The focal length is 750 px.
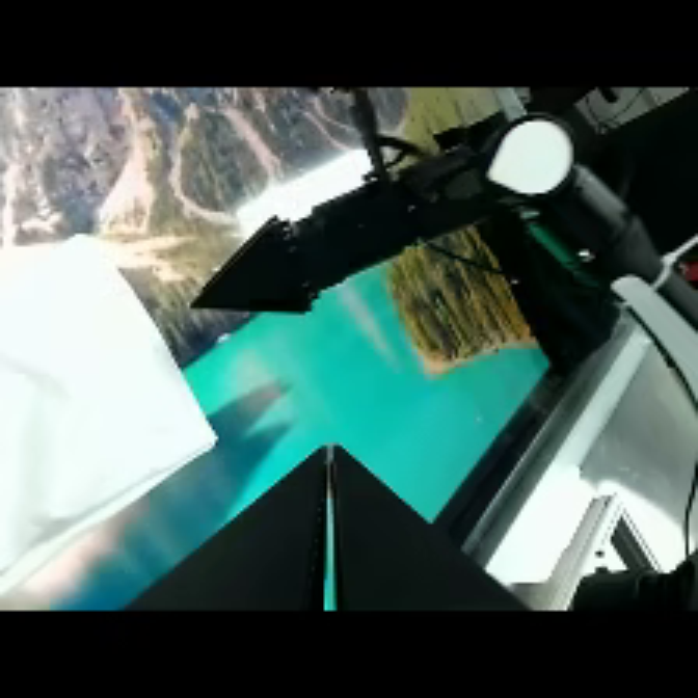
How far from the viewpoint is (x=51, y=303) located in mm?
558

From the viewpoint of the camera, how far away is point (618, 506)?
93.6cm

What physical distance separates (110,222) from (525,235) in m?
0.560

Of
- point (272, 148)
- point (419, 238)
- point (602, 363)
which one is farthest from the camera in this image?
point (602, 363)

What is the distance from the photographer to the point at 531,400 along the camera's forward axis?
3.079 feet

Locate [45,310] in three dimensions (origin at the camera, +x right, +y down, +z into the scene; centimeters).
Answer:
(-20.7, -3.8, 55.3)

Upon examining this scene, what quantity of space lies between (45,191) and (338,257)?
0.241 metres

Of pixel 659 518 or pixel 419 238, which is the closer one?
pixel 419 238

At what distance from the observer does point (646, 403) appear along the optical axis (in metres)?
1.117

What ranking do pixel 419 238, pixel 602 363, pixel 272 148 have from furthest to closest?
pixel 602 363
pixel 272 148
pixel 419 238

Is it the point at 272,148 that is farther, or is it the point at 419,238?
the point at 272,148

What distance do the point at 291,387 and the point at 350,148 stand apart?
318 millimetres

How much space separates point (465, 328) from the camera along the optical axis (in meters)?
0.892

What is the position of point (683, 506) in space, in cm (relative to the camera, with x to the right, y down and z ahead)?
(52.3, 21.3, 109.3)

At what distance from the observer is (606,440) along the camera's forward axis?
1.008 m

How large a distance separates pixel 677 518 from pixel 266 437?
707 millimetres

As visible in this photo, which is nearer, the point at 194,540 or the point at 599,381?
the point at 194,540

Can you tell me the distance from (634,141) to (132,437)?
4.792ft

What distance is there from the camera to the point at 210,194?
700mm

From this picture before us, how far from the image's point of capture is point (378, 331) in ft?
2.596

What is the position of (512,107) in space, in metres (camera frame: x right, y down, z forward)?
(0.284, -0.386, 1.138)

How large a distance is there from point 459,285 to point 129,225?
1.410 ft

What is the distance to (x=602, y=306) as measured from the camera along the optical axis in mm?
1032
